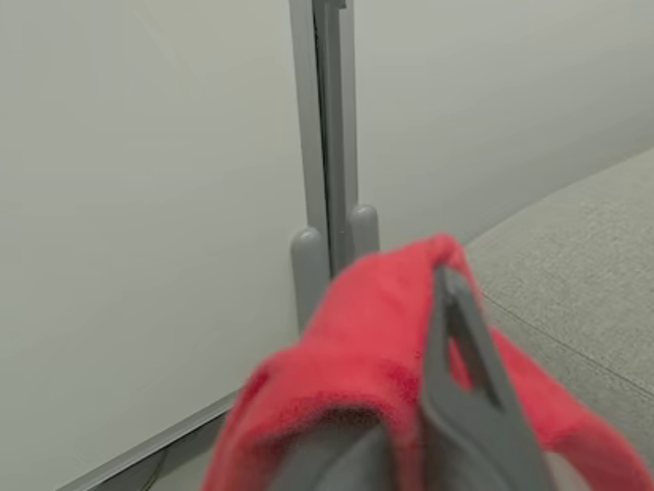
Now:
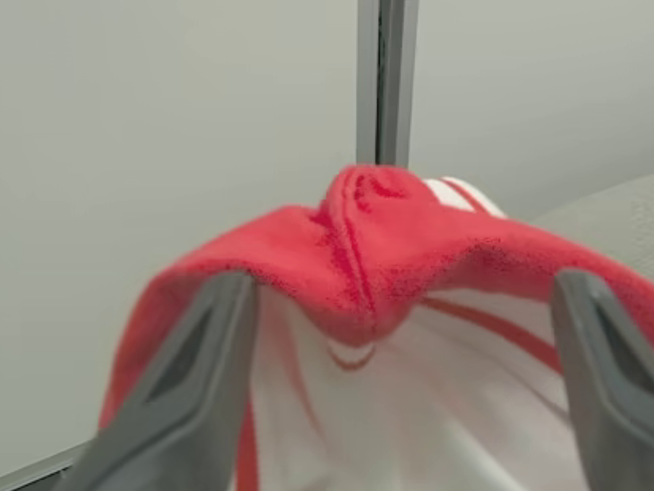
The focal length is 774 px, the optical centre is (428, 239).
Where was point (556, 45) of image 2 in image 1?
[497, 37]
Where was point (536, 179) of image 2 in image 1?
[487, 173]
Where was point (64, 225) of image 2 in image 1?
[3, 281]
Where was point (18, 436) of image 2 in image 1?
out of view
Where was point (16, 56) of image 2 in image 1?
out of view
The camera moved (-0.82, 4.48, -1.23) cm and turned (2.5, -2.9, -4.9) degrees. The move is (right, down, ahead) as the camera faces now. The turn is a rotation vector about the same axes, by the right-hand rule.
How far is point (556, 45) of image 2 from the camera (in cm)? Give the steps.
In image 1: (497, 37)
Lens distortion: small
Corrected for the turn = (497, 37) rotated by (-2.5, 2.9, 4.9) degrees = (551, 80)
Parallax in y = 80 - 45 = 35 px
Pixels from centre = 80 - 239 = -159 px
Depth = (focal length * move down - pixels from centre * move ahead) / parallax = (774 * 4.48 - (-159) * (-1.23)) / 35 = (3467.52 - 195.57) / 35 = 3271.95 / 35 = 93.5 cm
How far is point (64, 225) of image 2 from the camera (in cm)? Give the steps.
In image 1: (3, 281)
Lens distortion: small
Corrected for the turn = (3, 281) rotated by (-2.5, 2.9, 4.9) degrees = (48, 279)
Parallax in y = 279 - 225 = 54 px
Pixels from centre = 279 - 239 = 40 px
Depth = (focal length * move down - pixels from centre * move ahead) / parallax = (774 * 4.48 - 40 * (-1.23)) / 54 = (3467.52 - (-49.2)) / 54 = 3516.72 / 54 = 65.1 cm
